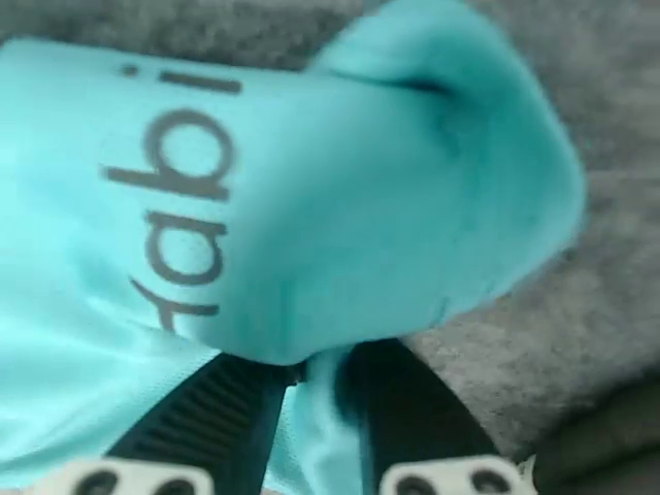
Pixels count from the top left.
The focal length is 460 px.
I want to know how far pixel (176, 370) is from pixel (193, 417). (Unit: centimetres)

~4.7 cm

Tell me: pixel (561, 380) or pixel (167, 405), which is nearer the camera?

pixel (167, 405)

how far past pixel (193, 417) is pixel (620, 414), depth-wise
(Unit: centimetres)

~4.2 cm

Depth order question: does pixel (176, 370) come after pixel (631, 42) going away from the camera? Yes or no?

yes

